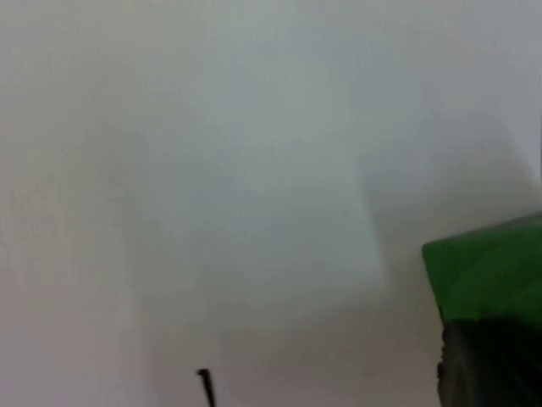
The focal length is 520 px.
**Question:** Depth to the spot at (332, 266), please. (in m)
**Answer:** 0.148 meters

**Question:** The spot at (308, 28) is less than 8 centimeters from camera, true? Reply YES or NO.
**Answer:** NO

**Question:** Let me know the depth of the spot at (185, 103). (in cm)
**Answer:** 14.6 centimeters

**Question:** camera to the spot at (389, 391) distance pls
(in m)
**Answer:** 0.146 meters

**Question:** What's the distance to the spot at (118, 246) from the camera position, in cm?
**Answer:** 13.5 centimeters

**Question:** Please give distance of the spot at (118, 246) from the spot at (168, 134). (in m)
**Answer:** 0.033 meters

